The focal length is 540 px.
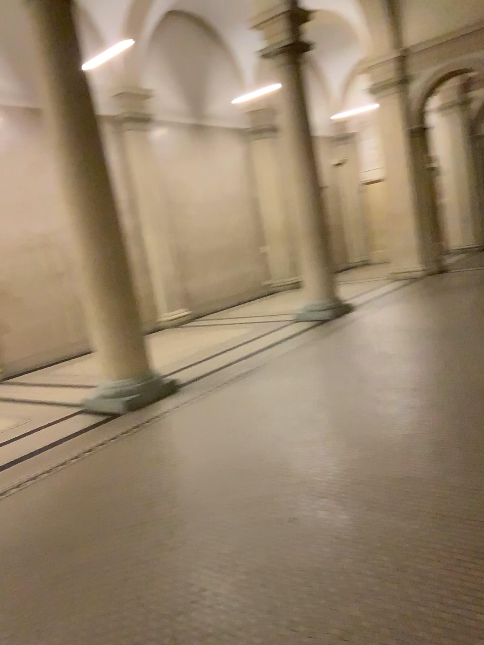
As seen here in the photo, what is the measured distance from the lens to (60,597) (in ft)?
7.85

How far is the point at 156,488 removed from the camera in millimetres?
3342

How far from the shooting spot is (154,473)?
11.8 ft

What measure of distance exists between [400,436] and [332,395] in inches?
43.5

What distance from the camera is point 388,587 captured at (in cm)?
208

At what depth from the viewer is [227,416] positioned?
4574 mm

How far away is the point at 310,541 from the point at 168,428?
2256 mm

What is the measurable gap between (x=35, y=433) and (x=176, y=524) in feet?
8.38

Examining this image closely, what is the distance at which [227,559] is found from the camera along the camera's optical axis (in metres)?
2.45

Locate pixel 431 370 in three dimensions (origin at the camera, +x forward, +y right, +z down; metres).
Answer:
(4.66, 1.65, 0.48)

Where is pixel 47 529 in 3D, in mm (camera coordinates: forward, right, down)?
(3061, -1101, 1220)

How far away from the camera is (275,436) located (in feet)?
12.8

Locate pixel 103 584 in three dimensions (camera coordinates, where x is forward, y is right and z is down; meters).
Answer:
(2.43, -0.62, 1.22)

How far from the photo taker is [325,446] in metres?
3.53

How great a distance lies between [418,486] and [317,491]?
528mm

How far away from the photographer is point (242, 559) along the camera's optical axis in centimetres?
243
